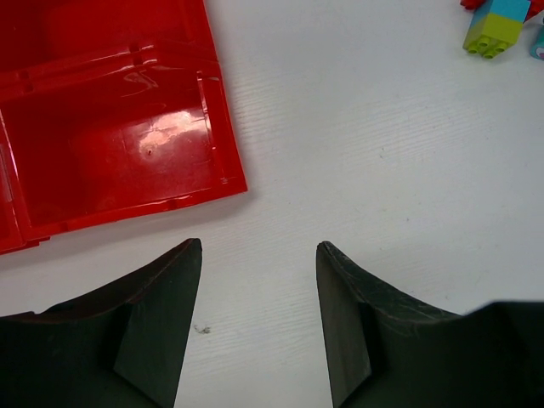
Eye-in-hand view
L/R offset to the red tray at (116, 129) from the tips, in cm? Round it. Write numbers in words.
Left fifteen centimetres
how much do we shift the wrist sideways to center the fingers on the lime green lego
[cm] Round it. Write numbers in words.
Right twenty centimetres
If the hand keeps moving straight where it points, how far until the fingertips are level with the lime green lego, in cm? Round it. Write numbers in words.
Twenty-two centimetres
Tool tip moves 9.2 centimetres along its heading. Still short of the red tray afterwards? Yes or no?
Yes
